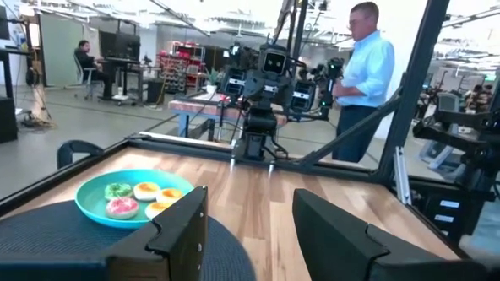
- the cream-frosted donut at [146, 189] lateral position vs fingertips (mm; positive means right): -172
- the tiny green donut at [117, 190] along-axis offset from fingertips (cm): 34.9
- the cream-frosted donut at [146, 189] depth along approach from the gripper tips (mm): 366
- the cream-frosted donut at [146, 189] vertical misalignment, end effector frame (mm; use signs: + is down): 182
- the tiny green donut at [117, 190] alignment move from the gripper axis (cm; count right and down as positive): (-21.9, 17.5)
